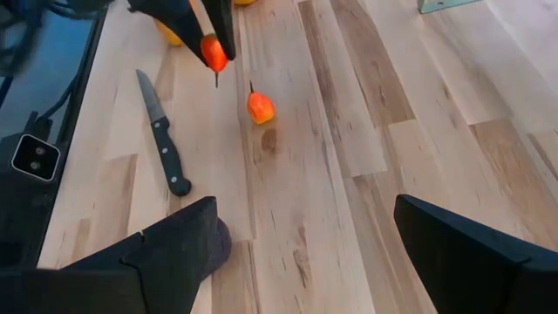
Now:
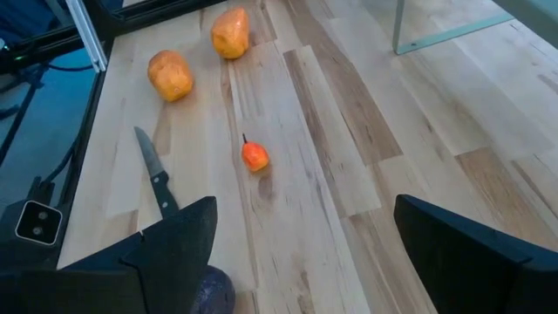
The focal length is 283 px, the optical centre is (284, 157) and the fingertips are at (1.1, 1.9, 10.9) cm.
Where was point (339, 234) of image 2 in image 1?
[341, 193]
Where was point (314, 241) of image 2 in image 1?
[315, 198]
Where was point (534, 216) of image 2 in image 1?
[544, 192]
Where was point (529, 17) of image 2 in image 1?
out of view
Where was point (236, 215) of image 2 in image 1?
[238, 167]
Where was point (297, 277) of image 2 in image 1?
[295, 232]
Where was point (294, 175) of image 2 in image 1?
[299, 131]
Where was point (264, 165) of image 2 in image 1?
[269, 118]
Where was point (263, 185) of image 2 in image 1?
[267, 138]
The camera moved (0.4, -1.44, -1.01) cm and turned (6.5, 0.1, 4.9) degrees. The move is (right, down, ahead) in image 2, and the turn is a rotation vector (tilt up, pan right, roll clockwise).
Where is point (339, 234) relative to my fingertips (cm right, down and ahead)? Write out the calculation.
In image 1: (341, 193)
Lens distortion: small
Without the rotation = (341, 193) rotated by (-6.5, -0.1, -4.9) degrees = (346, 221)
Parallax in y = 221 - 234 = -13 px
Pixels from centre = 221 - 157 = 64 px
Depth = (focal length * move down - pixels from centre * move ahead) / parallax = (283 * (-1.44) - 64 * (-1.01)) / (-13) = (-407.52 - (-64.64)) / (-13) = -342.88 / (-13) = 26.4 cm
Right of the camera = (x - centre x) * depth / focal length = (339 - 284) * 26.4 / 283 = 5.1 cm
Down from the camera = (y - centre y) * depth / focal length = (234 - 157) * 26.4 / 283 = 7.2 cm
From the fingertips = (right, down, depth) - fingertips = (5.1, 7.2, 26.4) - (1.1, 1.9, 10.9) = (4.0, 5.3, 15.5) cm
Between the fingers? no
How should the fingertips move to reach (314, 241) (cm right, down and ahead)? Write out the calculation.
In image 1: (315, 198)
Lens distortion: small
Without the rotation = (315, 198) rotated by (-6.5, -0.1, -4.9) degrees = (320, 229)
Parallax in y = 229 - 241 = -12 px
Pixels from centre = 229 - 157 = 72 px
Depth = (focal length * move down - pixels from centre * move ahead) / parallax = (283 * (-1.44) - 72 * (-1.01)) / (-12) = (-407.52 - (-72.72)) / (-12) = -334.8 / (-12) = 27.9 cm
Right of the camera = (x - centre x) * depth / focal length = (314 - 284) * 27.9 / 283 = 3.0 cm
Down from the camera = (y - centre y) * depth / focal length = (241 - 157) * 27.9 / 283 = 8.3 cm
From the fingertips = (right, down, depth) - fingertips = (3.0, 8.3, 27.9) - (1.1, 1.9, 10.9) = (1.9, 6.4, 17.0) cm
Between the fingers? no
